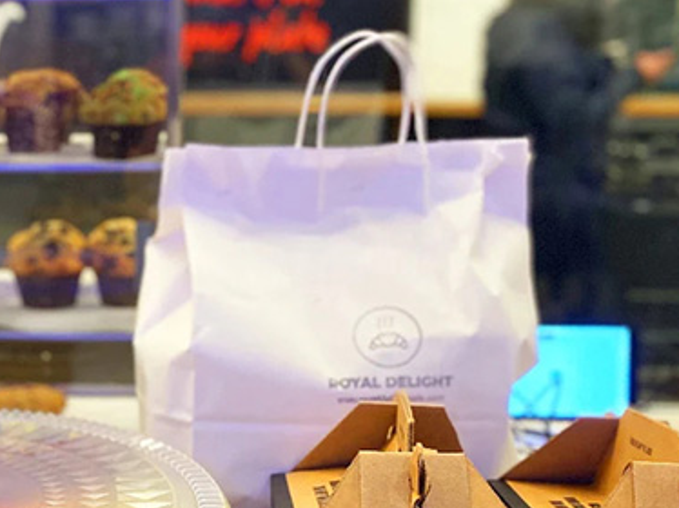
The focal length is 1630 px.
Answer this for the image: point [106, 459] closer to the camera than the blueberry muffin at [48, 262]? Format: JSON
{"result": true}
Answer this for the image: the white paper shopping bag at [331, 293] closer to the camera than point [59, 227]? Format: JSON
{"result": true}
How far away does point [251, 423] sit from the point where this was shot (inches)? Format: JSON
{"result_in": 50.2}
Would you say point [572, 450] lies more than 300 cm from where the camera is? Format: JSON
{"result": false}
